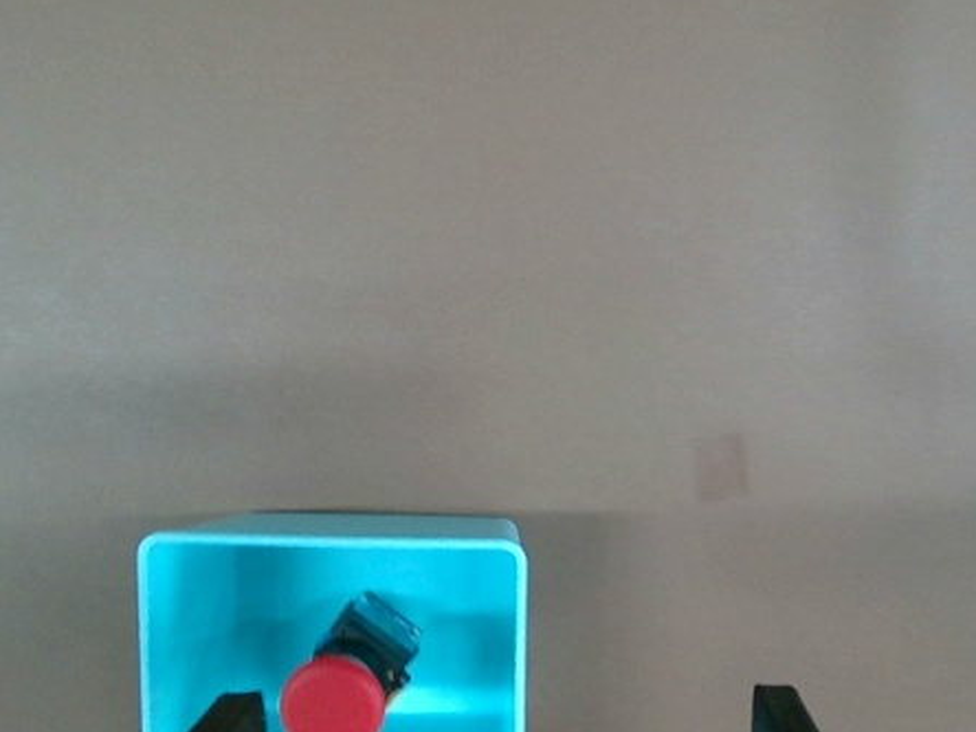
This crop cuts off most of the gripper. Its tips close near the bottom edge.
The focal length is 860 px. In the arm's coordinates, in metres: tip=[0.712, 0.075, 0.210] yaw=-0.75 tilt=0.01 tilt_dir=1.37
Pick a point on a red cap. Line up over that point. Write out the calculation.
Red cap: pixel (333, 697)
Where the gripper would land: (547, 490)
Offset right in the picture: about -0.076 m
Offset up in the picture: about -0.058 m
Picture right, in the arm's axes = (cos(yaw), sin(yaw)) = (cos(-0.75), sin(-0.75)) = (0.732, -0.682)
Picture up, in the arm's axes = (-sin(yaw), cos(yaw)) = (0.682, 0.732)
Move = offset right * picture right + offset up * picture up = -0.076 * (0.732, -0.682) + (-0.058) * (0.682, 0.732) = (-0.095, 0.009) m
Target = tip + move = (0.712, 0.075) + (-0.095, 0.009) = (0.617, 0.084) m
Distance to move = sqrt((-0.095)^2 + 0.009^2) = 0.095 m
Lined up already (within 0.02 m)? 0.095 >= 0.02, so no
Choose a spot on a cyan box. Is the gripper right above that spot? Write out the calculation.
Cyan box: pixel (245, 594)
Where the gripper would land: (547, 490)
Offset right in the picture: about -0.137 m
Offset up in the picture: about -0.045 m
Picture right, in the arm's axes = (cos(yaw), sin(yaw)) = (cos(-0.75), sin(-0.75)) = (0.732, -0.682)
Picture up, in the arm's axes = (-sin(yaw), cos(yaw)) = (0.682, 0.732)
Move = offset right * picture right + offset up * picture up = -0.137 * (0.732, -0.682) + (-0.045) * (0.682, 0.732) = (-0.131, 0.060) m
Target = tip + move = (0.712, 0.075) + (-0.131, 0.060) = (0.581, 0.135) m
Distance to move = sqrt((-0.131)^2 + 0.060^2) = 0.144 m
Lined up (within 0.02 m)? 0.144 >= 0.02, so no
